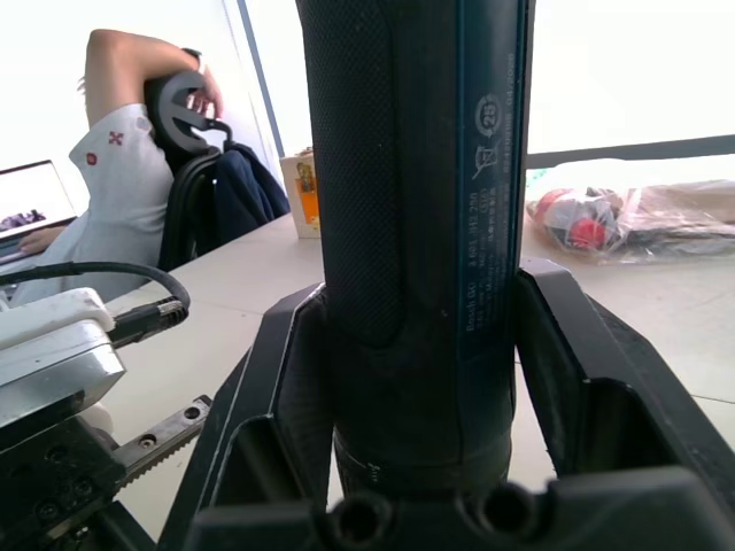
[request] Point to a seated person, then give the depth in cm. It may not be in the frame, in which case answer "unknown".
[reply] column 121, row 184, 81.1cm
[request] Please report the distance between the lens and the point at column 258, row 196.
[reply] about 94.7cm
